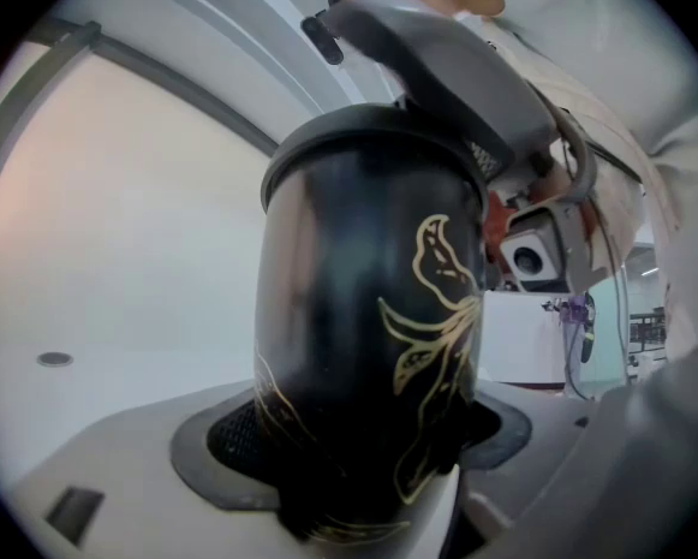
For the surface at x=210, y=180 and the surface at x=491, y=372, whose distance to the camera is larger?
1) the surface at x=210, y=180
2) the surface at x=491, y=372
2

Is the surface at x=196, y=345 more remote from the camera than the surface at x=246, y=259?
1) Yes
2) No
2

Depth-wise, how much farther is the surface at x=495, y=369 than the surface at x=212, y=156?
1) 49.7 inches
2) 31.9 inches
1

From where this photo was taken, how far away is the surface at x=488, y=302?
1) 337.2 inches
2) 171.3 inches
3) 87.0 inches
3

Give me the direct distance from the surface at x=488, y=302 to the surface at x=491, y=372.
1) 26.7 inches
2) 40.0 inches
2

